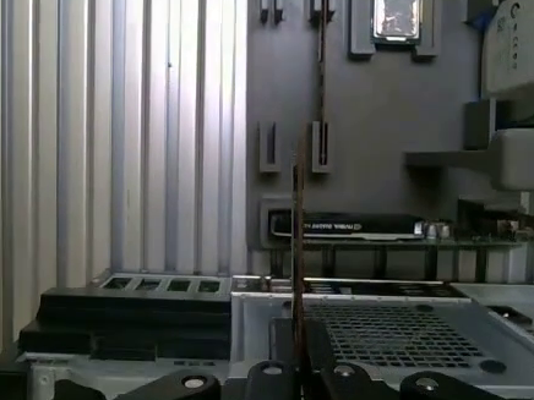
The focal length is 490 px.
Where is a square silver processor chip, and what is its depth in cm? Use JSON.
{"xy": [397, 9], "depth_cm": 33.7}
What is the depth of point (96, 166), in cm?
35.2
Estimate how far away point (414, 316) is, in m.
0.28
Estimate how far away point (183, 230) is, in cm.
35.8
